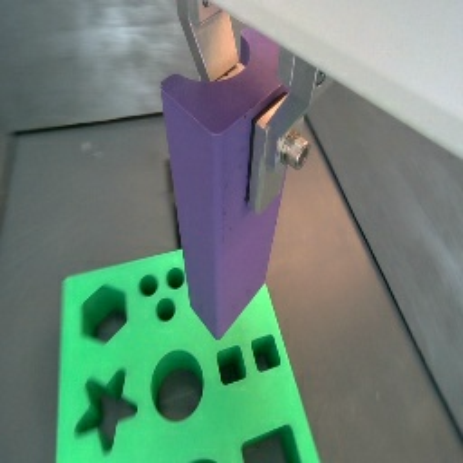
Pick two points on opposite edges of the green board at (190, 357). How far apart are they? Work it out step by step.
True size ≈ 23.2 cm
Opposite edges: (62, 357), (286, 357)
Size in pixels = 286 - 62 = 224 px
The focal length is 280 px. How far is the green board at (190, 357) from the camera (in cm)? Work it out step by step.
Depth = focal length * true size / size in pixels = 280 * 23.2 / 224 = 29.0 cm
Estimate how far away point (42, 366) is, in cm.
32.5
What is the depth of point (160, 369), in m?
0.303
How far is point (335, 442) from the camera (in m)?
0.314
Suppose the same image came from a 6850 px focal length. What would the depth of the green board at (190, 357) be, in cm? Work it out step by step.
Depth = focal length * true size / size in pixels = 6850 * 23.2 / 224 = 709.5 cm
